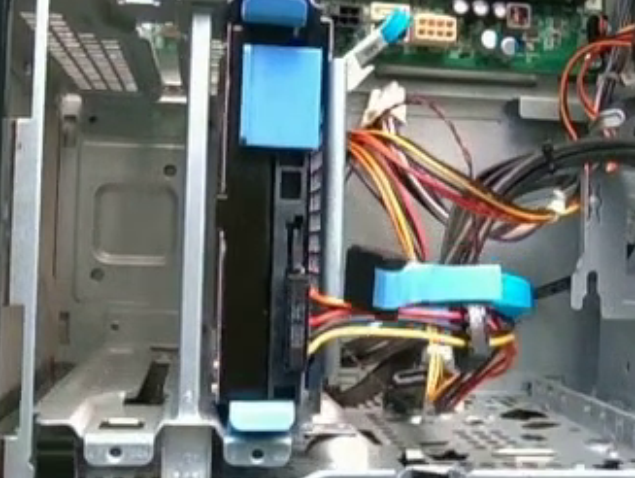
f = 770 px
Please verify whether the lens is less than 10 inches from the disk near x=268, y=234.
yes
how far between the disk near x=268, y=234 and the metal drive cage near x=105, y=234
6.3 inches
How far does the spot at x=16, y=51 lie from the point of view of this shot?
6.9 inches
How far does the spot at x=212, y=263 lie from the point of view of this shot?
7.9 inches
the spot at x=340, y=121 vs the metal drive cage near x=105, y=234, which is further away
the metal drive cage near x=105, y=234
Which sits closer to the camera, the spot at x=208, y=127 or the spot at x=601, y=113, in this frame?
the spot at x=208, y=127
